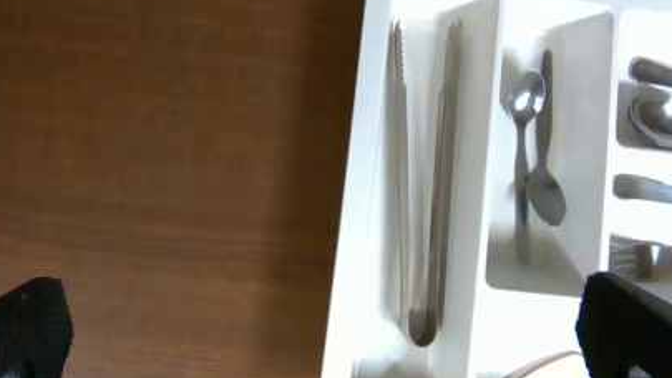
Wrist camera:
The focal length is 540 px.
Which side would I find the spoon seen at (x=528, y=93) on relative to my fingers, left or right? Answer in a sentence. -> Measured against the claw, the spoon seen at (x=528, y=93) lies right.
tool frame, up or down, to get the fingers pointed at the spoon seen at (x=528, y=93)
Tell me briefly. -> Move down.
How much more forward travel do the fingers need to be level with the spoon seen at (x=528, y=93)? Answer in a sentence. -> Only counting the approach direction, the spoon seen at (x=528, y=93) is forward of the fingertip plane by 29.9 cm.
